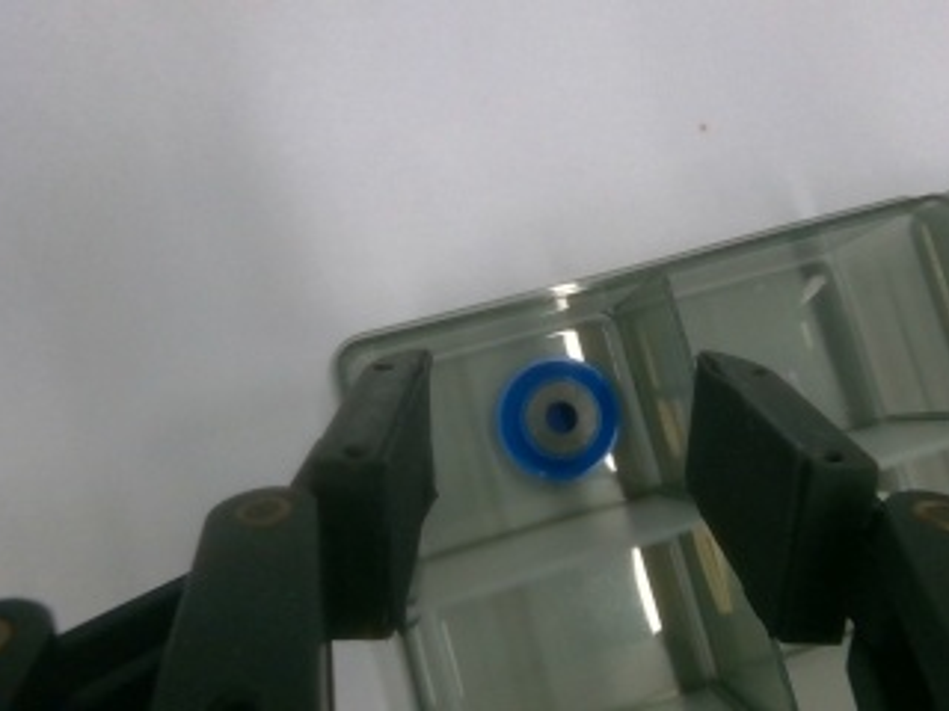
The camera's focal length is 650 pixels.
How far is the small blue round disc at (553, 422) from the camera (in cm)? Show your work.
Real size ≈ 2.9 cm
Edges: (515, 461), (601, 375)
Size in pixels = √((601 − 515)² + (461 − 375)²) = 122 px
Depth = focal length × real size / size in pixels = 650 × 2.9 / 122 = 15.5 cm
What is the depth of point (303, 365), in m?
0.155
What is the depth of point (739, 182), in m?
0.172
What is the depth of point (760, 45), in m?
0.177
